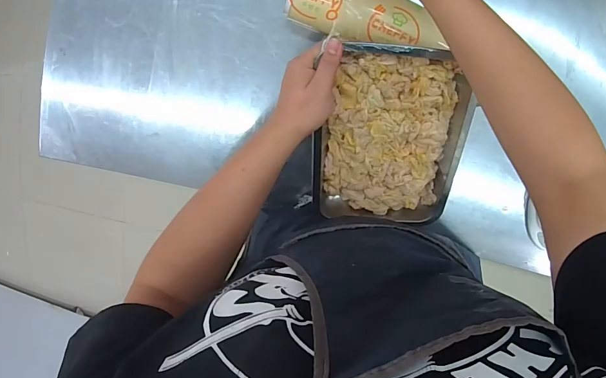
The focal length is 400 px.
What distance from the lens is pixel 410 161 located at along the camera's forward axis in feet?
1.892

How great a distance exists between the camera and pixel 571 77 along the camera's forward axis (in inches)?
22.34

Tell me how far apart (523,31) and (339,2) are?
327mm

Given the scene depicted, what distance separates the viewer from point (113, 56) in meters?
0.578

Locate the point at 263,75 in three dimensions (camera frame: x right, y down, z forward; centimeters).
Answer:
(-6.0, -17.7, 59.7)

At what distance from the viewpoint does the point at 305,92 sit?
0.455m

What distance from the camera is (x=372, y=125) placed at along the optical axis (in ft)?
1.772

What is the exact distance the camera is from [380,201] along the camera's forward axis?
628 mm

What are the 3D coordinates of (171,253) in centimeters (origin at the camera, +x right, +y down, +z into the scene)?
(-14.9, 7.0, 42.5)

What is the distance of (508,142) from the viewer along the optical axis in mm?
364

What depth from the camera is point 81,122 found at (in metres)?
0.611

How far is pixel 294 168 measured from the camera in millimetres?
696

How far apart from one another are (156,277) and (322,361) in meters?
0.268

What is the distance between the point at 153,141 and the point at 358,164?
34.1 centimetres

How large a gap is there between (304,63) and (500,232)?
19.27 inches

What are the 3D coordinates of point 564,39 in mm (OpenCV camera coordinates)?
(450, -282, 548)
